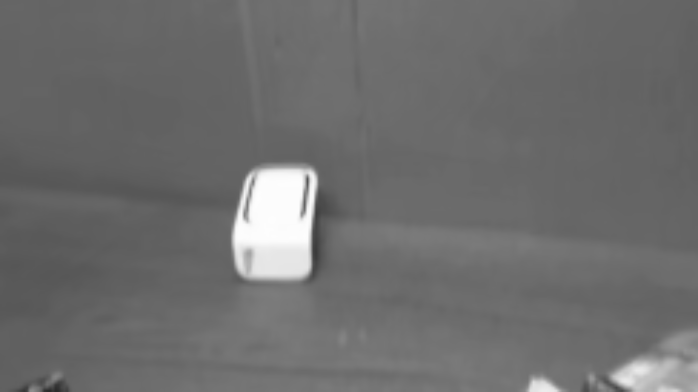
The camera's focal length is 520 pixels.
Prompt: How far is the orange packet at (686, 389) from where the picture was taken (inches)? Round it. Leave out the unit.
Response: 13

